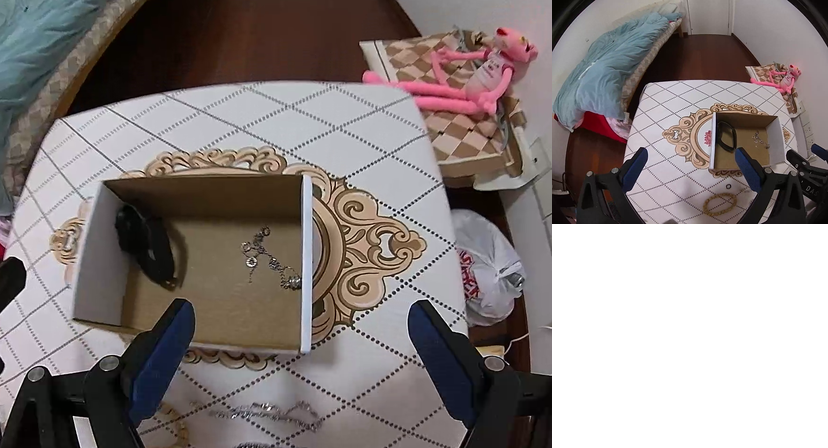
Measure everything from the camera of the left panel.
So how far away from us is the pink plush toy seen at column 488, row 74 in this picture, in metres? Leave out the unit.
0.476
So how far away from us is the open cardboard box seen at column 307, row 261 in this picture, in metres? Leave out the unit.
0.176
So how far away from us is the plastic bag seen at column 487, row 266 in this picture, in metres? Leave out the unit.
0.479
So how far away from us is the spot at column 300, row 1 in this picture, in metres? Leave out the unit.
1.254
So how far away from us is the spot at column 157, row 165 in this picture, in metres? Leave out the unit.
0.304
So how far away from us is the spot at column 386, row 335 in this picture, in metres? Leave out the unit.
0.217
